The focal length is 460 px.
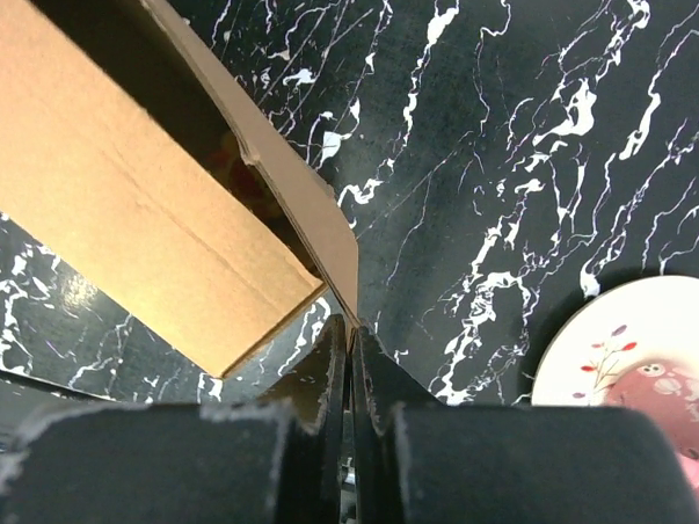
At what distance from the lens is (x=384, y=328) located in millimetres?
371

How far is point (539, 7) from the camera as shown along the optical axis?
0.32 meters

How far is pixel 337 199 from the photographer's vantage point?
33.8 cm

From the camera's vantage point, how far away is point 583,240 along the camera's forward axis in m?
0.37

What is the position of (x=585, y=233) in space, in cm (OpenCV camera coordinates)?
(19.2, -2.3, 36.6)

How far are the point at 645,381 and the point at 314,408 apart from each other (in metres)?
0.40

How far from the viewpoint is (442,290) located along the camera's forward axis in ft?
1.20

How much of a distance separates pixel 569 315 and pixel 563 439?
0.40 meters

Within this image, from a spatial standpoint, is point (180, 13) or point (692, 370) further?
point (692, 370)

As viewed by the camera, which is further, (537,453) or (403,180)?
(403,180)

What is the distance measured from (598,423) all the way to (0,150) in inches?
6.72

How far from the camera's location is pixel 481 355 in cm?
38.7

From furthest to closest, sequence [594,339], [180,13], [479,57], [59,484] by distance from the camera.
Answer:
[594,339] > [479,57] > [180,13] > [59,484]

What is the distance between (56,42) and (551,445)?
0.520ft

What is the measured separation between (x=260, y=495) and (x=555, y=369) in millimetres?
404

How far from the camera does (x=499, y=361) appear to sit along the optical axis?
39.0 centimetres

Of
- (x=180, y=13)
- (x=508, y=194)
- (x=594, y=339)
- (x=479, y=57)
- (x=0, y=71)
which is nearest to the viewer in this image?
(x=0, y=71)

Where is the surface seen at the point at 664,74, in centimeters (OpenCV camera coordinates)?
(23.7, -14.1, 33.7)

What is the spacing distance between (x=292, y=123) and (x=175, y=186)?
0.646ft

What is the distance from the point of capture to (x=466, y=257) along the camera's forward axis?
1.185ft

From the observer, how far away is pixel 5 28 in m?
0.13

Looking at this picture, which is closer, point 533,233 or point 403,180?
point 403,180

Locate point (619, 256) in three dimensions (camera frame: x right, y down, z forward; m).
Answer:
(0.225, -0.004, 0.375)
